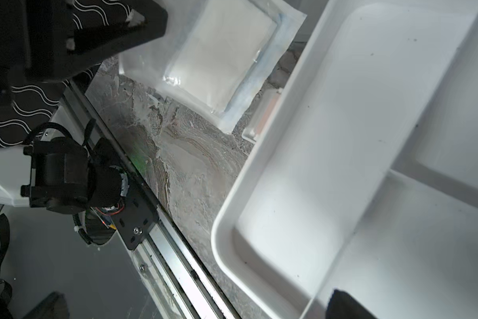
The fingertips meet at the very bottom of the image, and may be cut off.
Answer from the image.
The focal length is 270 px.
- Check the distance from my fingertips to the white tray at (412, 194). In millimeters, please. Answer in a sentence.
- The gap between the jaw tips and the white tray at (412, 194) is about 147 millimetres.
